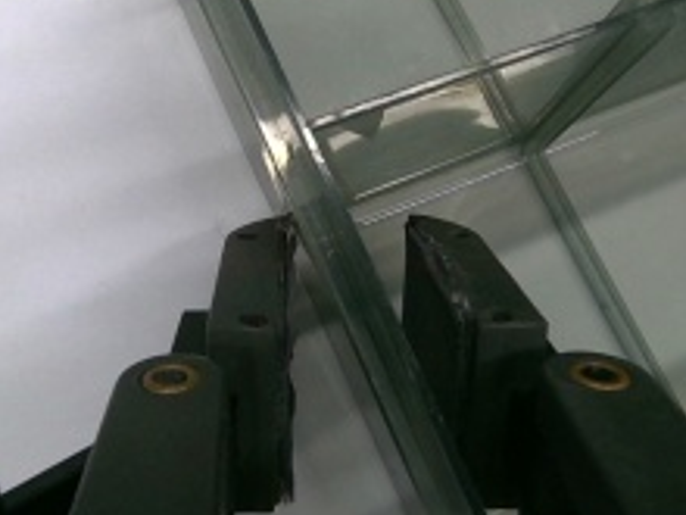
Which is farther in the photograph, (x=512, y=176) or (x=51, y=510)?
(x=512, y=176)

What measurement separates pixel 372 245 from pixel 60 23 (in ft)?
0.23

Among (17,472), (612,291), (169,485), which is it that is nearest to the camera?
(169,485)

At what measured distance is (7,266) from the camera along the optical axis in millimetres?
106

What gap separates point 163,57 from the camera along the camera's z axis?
0.12 meters

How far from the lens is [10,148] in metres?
0.11

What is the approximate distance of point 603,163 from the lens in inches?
5.00

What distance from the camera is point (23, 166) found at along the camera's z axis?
11.1 cm

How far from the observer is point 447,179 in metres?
0.11

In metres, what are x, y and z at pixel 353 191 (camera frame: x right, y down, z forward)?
(0.002, -0.010, 0.107)

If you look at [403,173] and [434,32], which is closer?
[403,173]

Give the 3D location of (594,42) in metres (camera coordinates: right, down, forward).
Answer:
(0.030, -0.026, 0.085)

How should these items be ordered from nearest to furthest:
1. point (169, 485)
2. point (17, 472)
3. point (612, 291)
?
point (169, 485), point (17, 472), point (612, 291)

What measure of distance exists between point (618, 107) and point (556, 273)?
36 mm

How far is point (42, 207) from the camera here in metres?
0.11

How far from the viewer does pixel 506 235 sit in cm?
12.0

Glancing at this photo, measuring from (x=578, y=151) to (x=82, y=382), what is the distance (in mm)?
95

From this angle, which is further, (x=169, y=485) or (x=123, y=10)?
(x=123, y=10)

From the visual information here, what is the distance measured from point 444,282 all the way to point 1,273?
0.07m

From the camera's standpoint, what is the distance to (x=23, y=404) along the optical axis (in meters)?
0.10

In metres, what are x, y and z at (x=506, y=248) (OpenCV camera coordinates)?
(0.028, -0.002, 0.119)

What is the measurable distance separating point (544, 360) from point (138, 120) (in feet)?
0.26

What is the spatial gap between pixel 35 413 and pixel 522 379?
0.07 meters
